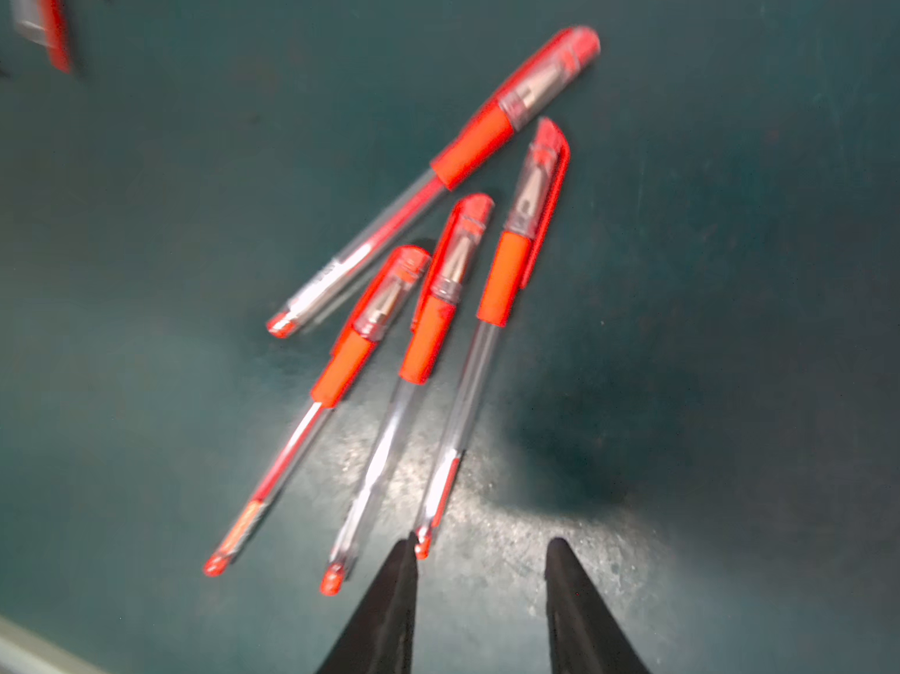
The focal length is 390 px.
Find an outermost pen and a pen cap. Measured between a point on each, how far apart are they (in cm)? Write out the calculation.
Outermost pen: pixel (377, 309), depth ≈ 14.3 cm
Pen cap: pixel (529, 91), depth ≈ 13.3 cm
Difference in the image plane ≈ 8.6 cm
Depth difference = 14.3 - 13.3 = 1.0 cm
Total distance = √(difference in the image plane² + depth difference²) = √(8.6² + 1.0²) = 8.7 cm
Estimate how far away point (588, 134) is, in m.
0.14
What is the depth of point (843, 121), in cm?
12.2
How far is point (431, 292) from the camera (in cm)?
14.0
